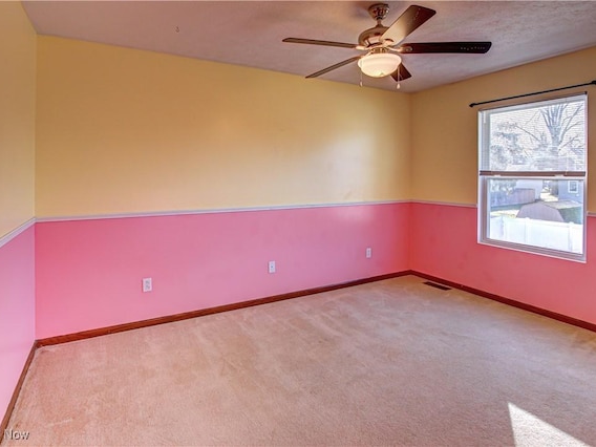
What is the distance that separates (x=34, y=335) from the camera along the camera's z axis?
2.89m

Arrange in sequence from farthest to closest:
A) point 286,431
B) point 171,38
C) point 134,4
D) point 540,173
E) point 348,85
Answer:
point 348,85
point 540,173
point 171,38
point 134,4
point 286,431

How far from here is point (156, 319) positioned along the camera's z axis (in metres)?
3.40

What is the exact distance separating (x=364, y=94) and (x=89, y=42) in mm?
2788

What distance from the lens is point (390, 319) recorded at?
3433 millimetres

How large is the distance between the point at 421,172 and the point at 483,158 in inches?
33.6

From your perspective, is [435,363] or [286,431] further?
[435,363]

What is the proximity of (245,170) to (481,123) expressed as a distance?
253 centimetres

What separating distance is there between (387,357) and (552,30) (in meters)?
2.62

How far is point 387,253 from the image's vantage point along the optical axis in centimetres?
481

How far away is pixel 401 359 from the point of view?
106 inches

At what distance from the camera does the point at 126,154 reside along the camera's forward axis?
3.18m

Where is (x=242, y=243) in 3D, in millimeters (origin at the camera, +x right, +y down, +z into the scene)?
(-542, 202, 3806)

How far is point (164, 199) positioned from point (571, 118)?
358 centimetres

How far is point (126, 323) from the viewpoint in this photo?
3.28m

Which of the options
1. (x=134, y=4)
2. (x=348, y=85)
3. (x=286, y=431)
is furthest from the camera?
(x=348, y=85)

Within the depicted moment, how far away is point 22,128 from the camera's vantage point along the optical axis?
2.49m

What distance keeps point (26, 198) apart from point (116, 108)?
970mm

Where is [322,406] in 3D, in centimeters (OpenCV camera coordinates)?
(14, 103, 216)

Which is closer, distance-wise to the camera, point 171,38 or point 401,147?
point 171,38

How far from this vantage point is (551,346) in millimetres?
2841

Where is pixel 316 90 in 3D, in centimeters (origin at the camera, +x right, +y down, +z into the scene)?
(20, -141, 409)

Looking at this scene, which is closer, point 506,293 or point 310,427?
point 310,427
